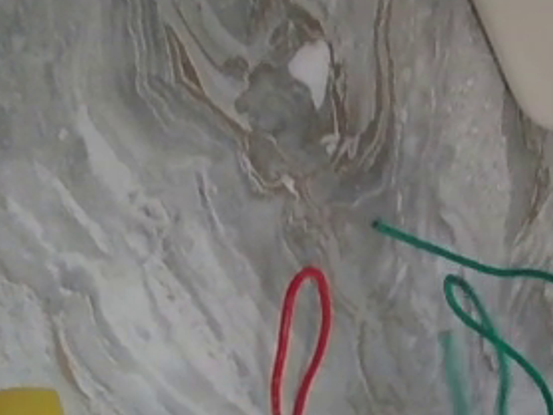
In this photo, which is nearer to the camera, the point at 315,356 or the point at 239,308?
the point at 239,308

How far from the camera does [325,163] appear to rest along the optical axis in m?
0.260

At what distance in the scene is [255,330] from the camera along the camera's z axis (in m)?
0.254

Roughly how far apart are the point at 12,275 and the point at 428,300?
0.645 feet

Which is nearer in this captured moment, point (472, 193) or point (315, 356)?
point (315, 356)

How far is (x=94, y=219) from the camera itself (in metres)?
0.198

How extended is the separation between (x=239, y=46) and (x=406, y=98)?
9.0 cm

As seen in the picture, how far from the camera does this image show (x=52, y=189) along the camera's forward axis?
18.7 centimetres

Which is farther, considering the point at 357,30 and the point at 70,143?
the point at 357,30

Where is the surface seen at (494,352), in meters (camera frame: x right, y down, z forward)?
(0.111, 0.073, 0.398)

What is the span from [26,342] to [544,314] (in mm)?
323

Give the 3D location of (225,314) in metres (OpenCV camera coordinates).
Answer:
(-0.015, 0.032, 0.242)

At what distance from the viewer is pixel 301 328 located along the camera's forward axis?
0.891ft

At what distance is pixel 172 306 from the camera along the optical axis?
22.5 centimetres

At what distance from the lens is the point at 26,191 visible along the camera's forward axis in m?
0.182

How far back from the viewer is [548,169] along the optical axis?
1.309 feet

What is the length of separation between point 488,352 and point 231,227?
208mm

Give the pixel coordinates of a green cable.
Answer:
(506,348)
